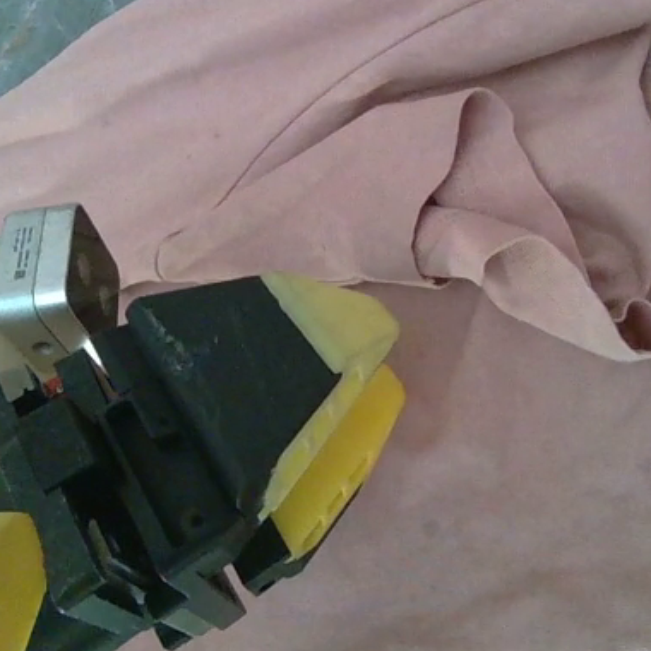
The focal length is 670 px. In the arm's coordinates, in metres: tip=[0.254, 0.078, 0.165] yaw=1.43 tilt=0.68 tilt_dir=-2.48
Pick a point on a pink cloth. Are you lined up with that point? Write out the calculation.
Pink cloth: pixel (588, 449)
Spot straight below the gripper: (600, 395)
Offset right in the image: about -0.003 m
Offset up in the image: about -0.019 m
Image right, in the arm's axes = (cos(yaw), sin(yaw)) = (cos(1.43), sin(1.43)) = (0.140, 0.990)
Image up, in the arm's axes = (-sin(yaw), cos(yaw)) = (-0.990, 0.140)
Move = offset right * image right + offset up * image up = -0.003 * (0.140, 0.990) + (-0.019) * (-0.990, 0.140) = (0.018, -0.006) m
Target = tip + move = (0.254, 0.078) + (0.018, -0.006) = (0.272, 0.072) m
Distance to move = sqrt(0.018^2 + (-0.006)^2) = 0.019 m
Lined up (within 0.02 m)? 0.019 < 0.02, so yes
